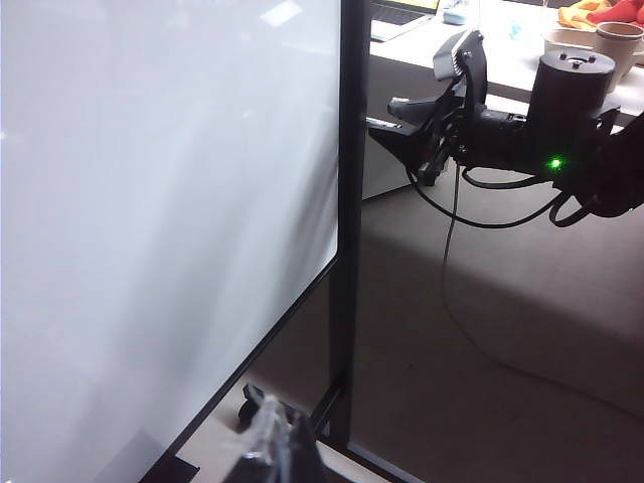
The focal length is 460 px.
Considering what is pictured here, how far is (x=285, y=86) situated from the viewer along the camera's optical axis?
389 mm

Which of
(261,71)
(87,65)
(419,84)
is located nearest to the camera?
(87,65)

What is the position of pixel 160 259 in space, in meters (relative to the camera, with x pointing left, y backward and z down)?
(0.121, -0.327, 0.012)

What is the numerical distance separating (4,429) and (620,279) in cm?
171.2

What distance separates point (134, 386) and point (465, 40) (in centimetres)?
40.5

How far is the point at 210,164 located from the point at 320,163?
17.6 centimetres

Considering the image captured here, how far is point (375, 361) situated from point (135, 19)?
1173 millimetres

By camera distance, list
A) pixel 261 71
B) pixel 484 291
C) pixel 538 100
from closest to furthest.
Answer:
pixel 261 71
pixel 538 100
pixel 484 291

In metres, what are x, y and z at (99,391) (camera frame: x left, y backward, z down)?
(0.161, -0.319, 0.104)

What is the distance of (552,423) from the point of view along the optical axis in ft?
3.796

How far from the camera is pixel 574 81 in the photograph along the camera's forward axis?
0.386 meters

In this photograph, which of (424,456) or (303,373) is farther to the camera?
(303,373)

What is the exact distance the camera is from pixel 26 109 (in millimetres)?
215

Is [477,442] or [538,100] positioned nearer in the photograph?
[538,100]

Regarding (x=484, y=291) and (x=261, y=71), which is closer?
(x=261, y=71)

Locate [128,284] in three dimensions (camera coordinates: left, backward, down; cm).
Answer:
(13.6, -30.8, 2.8)

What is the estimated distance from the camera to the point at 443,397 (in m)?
1.215

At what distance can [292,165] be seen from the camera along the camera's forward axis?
0.444 meters

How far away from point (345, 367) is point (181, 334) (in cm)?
50.3

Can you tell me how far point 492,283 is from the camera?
152.2 cm

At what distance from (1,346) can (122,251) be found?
0.082 meters

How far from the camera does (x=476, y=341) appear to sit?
4.416 ft

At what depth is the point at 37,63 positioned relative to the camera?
0.213 m
